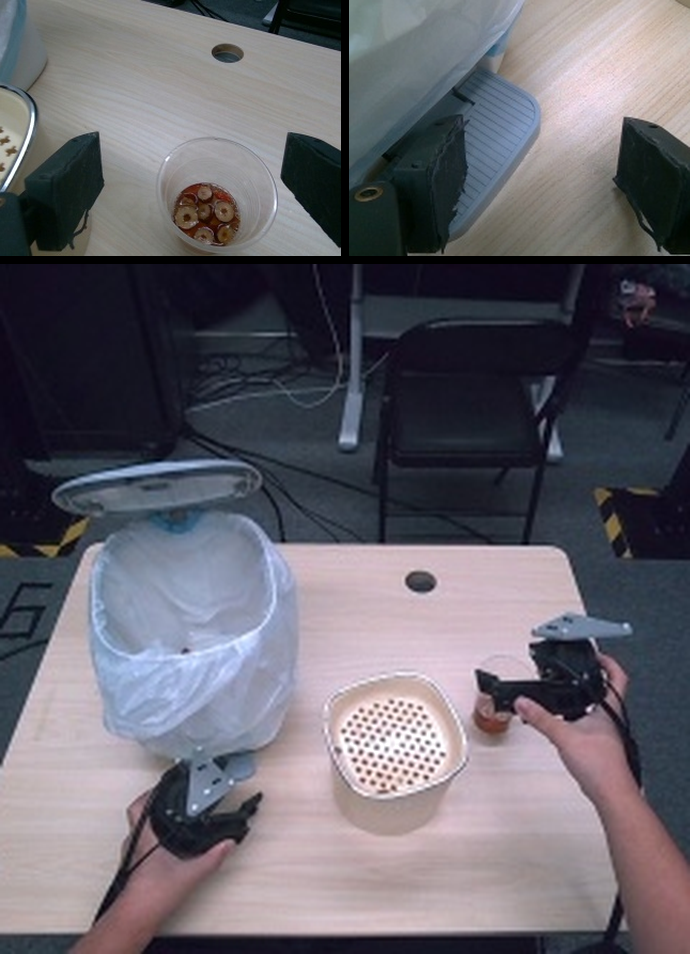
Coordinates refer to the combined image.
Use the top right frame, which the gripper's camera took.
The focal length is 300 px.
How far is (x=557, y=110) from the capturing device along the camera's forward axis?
12.7cm

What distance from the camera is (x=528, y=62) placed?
0.14 metres

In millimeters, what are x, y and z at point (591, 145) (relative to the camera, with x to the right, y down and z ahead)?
(28, 7, 116)

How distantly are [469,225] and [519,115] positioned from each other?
45 millimetres

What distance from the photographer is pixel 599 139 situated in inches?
4.61

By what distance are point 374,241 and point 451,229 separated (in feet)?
0.17

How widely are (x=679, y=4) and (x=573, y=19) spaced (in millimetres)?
55

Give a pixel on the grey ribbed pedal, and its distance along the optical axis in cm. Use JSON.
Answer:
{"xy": [498, 131], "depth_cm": 11.3}

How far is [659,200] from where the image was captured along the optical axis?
0.07 meters

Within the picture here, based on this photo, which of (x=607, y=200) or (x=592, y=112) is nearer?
(x=607, y=200)

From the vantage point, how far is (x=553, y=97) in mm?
132

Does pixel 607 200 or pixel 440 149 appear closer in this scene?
pixel 440 149

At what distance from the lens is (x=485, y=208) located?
108 millimetres

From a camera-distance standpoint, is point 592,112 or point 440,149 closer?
point 440,149

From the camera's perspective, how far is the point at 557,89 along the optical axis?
13.4cm

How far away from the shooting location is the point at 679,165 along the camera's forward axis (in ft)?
0.21

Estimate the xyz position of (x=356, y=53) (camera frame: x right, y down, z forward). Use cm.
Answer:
(-2.2, -1.0, 3.8)
